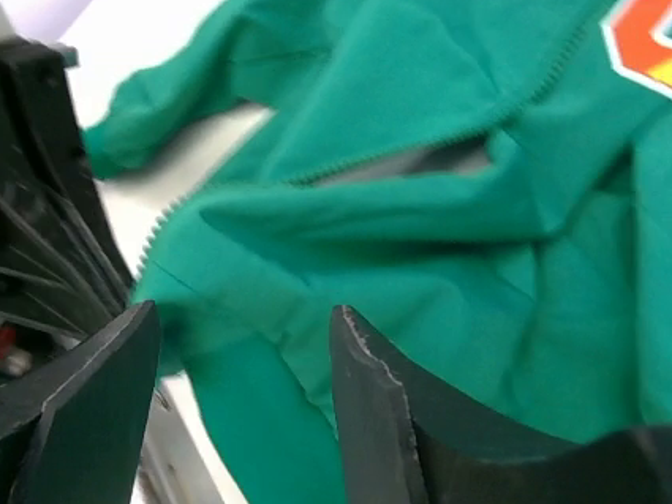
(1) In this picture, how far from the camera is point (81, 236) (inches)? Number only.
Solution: 8.9
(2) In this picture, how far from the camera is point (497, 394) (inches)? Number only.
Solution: 9.6
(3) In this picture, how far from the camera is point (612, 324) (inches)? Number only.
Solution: 10.2
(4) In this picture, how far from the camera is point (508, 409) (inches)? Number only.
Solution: 9.8
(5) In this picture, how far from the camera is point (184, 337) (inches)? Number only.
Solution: 7.8
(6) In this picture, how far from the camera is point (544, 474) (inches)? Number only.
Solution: 1.7
